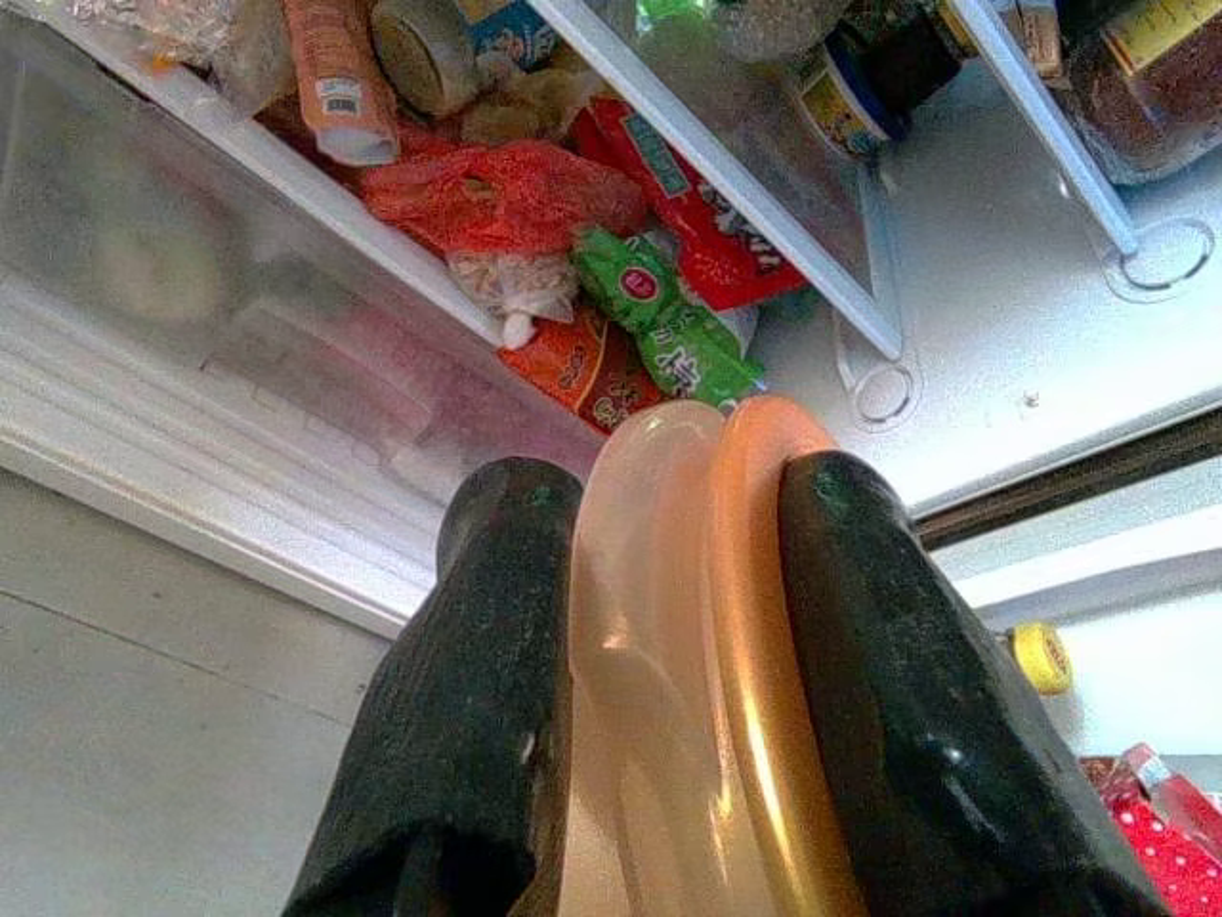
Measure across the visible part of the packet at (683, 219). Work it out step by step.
True size ≈ 17.5 cm
Opposite edges: (581, 117), (763, 299)
Size in the image = sqrt((763 - 581)^2 + (299 - 117)^2) = 257 px
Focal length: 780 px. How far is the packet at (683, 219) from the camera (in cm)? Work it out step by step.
Distance from the camera = focal length * true size / size in the image = 780 * 17.5 / 257 = 53.1 cm
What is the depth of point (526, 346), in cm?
54.3
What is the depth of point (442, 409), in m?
0.658
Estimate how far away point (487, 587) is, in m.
0.070
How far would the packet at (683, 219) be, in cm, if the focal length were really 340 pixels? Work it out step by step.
Distance from the camera = focal length * true size / size in the image = 340 * 17.5 / 257 = 23.2 cm
